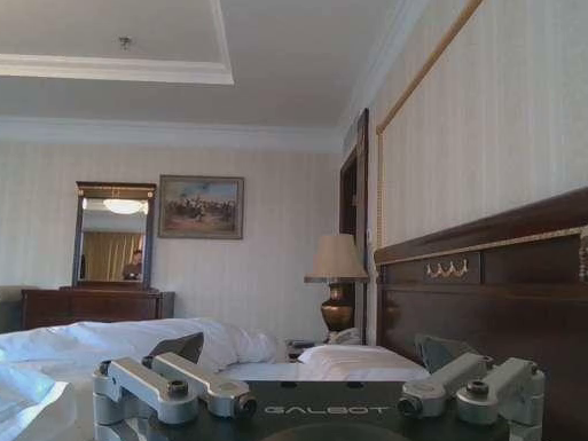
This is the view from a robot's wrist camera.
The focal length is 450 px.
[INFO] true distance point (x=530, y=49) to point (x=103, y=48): 2.8 m
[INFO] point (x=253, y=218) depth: 4.1 m
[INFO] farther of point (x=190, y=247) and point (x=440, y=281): point (x=190, y=247)
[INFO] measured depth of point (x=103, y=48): 3.0 m
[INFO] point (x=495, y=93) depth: 1.3 m
